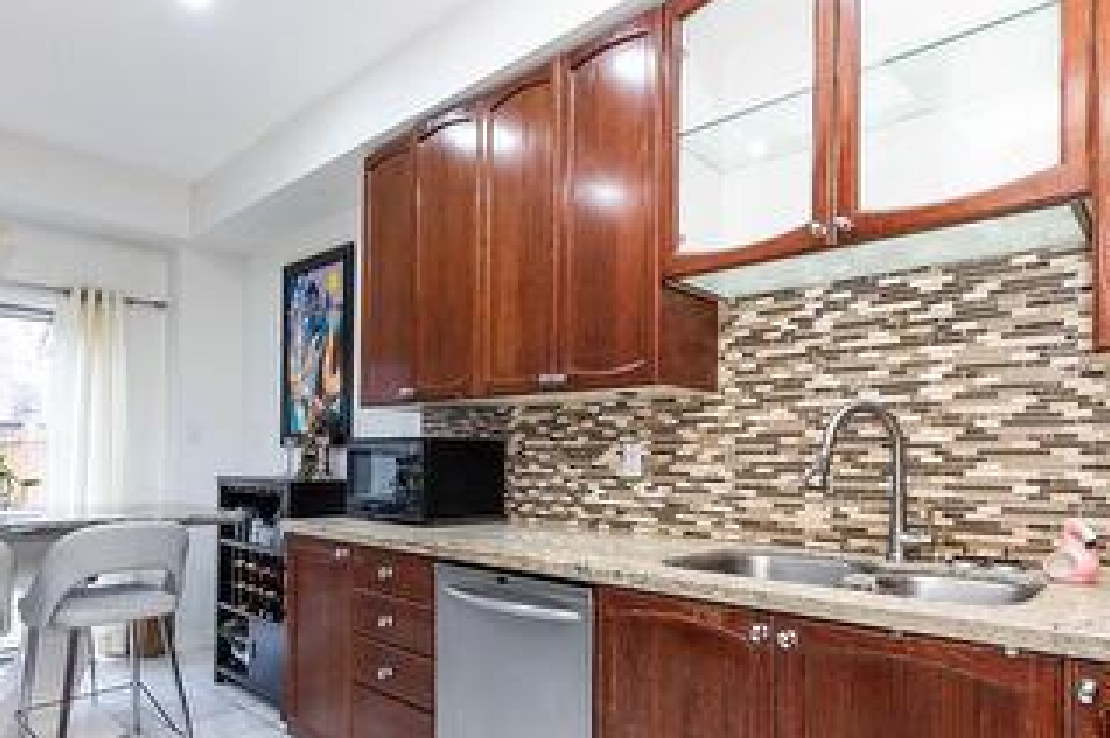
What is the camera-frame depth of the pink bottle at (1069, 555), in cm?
150.5
